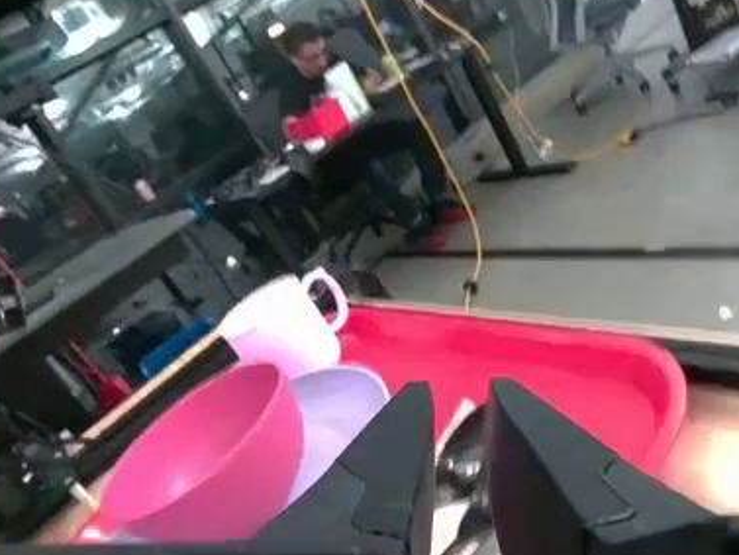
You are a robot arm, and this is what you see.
Please give distance of the tray seen at (581, 383) from the point at (634, 432). -> ~0.06 m.
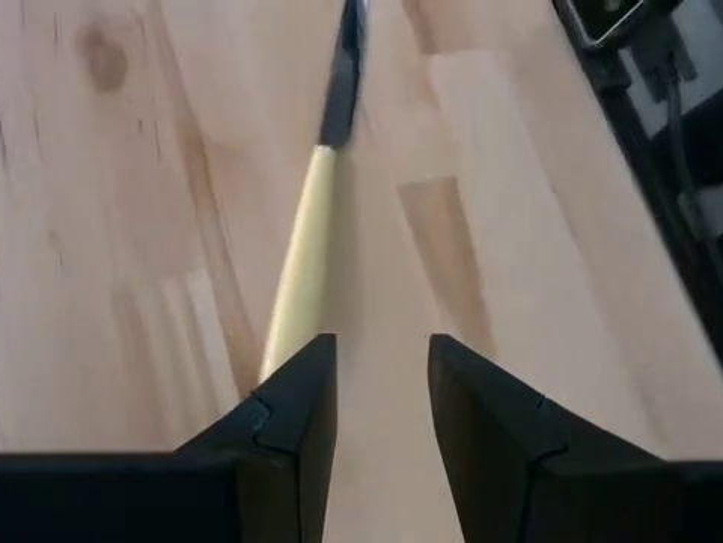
Please give distance of the point at (249, 230) from the cream handle seen at (298, 258). -> ~0.03 m.
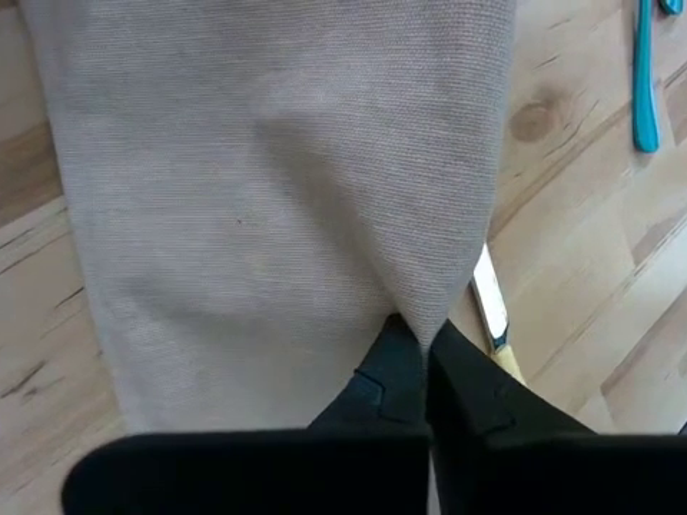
Please give distance of the yellow-handled knife seen at (493, 318) from the point at (437, 175). -> ~0.12 m.
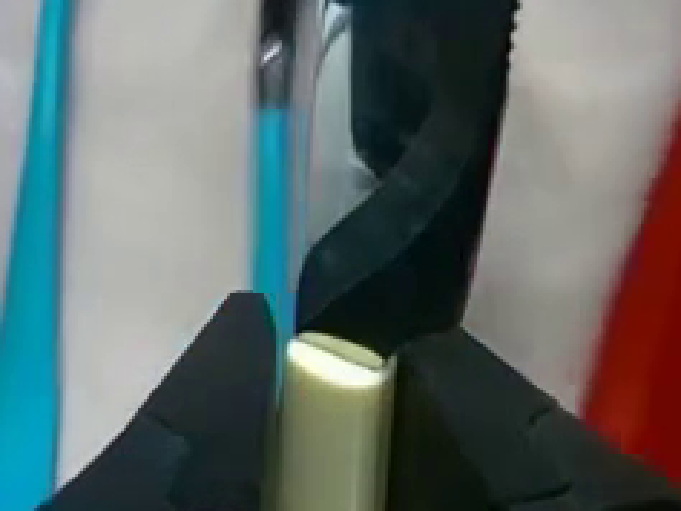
Please give distance of the white napkin seen at (150, 225) from the fork seen at (277, 81). -> ~0.03 m.
